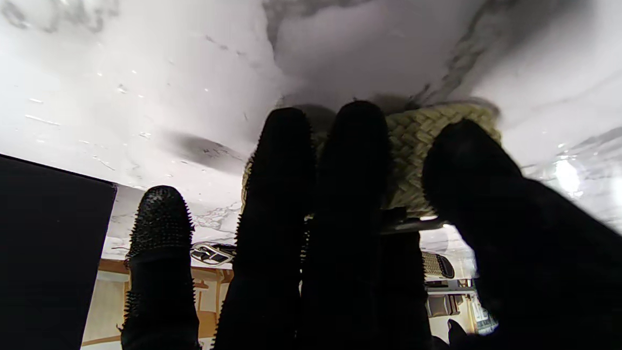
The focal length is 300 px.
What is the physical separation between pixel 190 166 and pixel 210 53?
0.08 m

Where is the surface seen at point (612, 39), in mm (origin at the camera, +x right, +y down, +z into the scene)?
(83, -37, 80)

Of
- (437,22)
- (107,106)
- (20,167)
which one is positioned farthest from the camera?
(20,167)

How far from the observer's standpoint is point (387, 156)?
0.290 feet

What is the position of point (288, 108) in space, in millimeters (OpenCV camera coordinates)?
(-7, -21, 95)

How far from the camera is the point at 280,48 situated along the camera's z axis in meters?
0.08

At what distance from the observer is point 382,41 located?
0.263 feet

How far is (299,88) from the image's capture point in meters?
0.10

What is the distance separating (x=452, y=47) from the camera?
82mm

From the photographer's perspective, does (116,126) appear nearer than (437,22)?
No

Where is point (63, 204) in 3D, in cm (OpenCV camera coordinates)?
(-12.2, 1.5, 14.3)

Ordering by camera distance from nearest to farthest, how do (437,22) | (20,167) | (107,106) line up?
(437,22) < (107,106) < (20,167)

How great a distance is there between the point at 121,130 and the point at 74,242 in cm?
7.1

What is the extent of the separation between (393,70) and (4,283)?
175mm

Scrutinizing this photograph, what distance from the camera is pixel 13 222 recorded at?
0.417 feet

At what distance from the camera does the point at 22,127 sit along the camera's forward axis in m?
0.11

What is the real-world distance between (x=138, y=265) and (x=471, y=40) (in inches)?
5.30

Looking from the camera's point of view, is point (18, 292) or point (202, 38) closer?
point (202, 38)

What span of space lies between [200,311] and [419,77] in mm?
721

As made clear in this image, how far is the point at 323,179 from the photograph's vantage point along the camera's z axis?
0.265 ft

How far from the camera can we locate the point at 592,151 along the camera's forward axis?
0.14 meters

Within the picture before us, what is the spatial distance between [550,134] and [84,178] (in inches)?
8.79

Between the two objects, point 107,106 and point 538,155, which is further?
point 538,155
